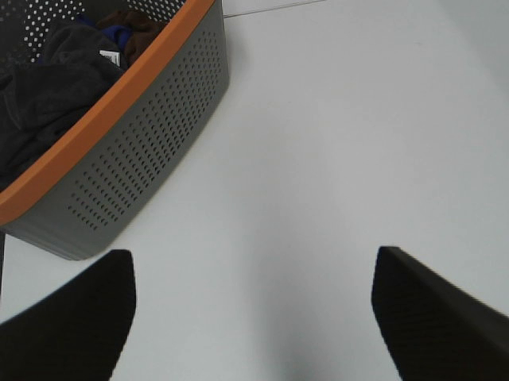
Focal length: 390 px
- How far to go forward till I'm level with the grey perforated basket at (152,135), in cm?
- around 30.7 cm
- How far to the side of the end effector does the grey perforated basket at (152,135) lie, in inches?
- left 4.1 in
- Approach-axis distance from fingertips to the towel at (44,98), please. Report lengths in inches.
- around 12.9 in
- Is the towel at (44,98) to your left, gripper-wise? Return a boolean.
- true
